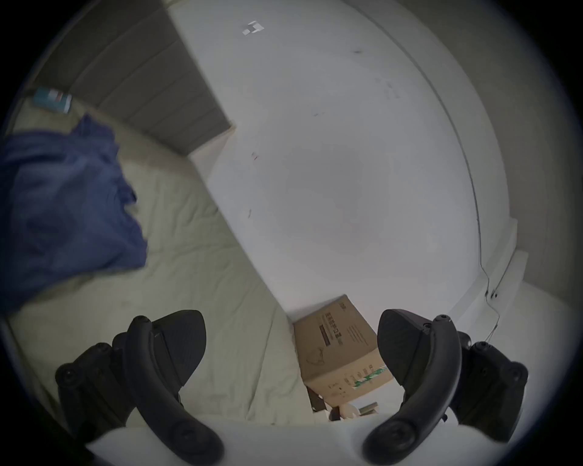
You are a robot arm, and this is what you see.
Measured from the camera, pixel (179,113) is 54.3 cm away.
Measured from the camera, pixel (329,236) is 120.5 cm away.
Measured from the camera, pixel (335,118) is 106.8 cm away.
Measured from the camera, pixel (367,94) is 105.5 cm away.
